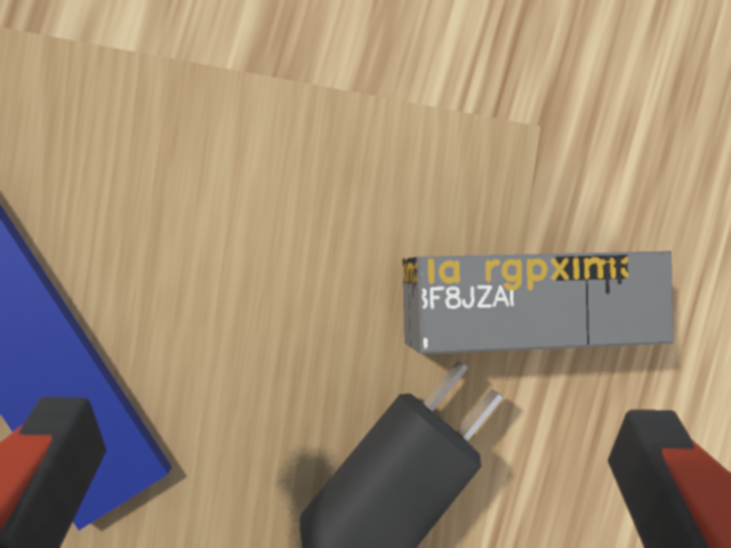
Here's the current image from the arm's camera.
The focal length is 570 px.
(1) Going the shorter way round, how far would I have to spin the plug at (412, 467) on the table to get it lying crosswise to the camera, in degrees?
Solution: 50
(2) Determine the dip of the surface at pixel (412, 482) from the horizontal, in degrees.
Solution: 0
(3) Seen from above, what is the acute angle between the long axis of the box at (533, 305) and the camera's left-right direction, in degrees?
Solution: 1
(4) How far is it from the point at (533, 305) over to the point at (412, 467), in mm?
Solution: 52
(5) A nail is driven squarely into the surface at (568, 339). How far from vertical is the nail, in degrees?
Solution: 2
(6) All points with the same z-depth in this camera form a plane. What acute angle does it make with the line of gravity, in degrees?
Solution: 83
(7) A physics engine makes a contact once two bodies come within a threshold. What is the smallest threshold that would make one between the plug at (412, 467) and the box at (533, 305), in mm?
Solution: 4
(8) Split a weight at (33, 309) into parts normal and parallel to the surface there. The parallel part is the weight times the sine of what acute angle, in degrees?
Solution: 0
